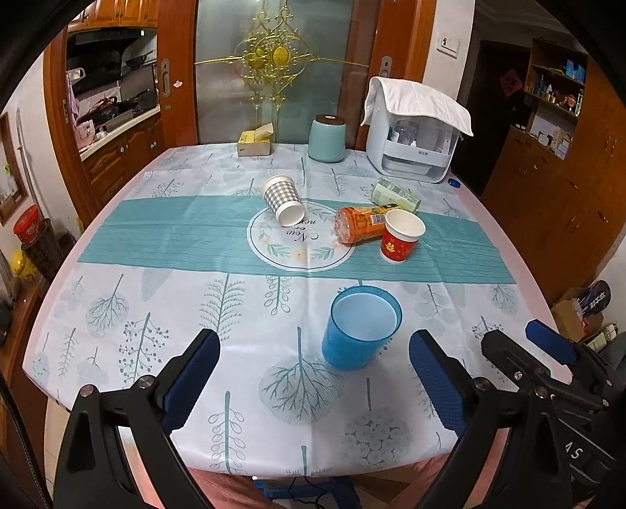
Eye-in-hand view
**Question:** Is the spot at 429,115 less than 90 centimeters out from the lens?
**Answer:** yep

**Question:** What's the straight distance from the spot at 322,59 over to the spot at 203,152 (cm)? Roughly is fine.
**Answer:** Around 51 centimeters.

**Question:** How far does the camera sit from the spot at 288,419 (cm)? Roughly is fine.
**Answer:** 23 centimeters or so.

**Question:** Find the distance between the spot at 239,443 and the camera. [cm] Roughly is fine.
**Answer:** Roughly 20 centimeters.

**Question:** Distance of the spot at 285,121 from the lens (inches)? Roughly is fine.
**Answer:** That's 29 inches.

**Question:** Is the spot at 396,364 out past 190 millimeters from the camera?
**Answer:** yep

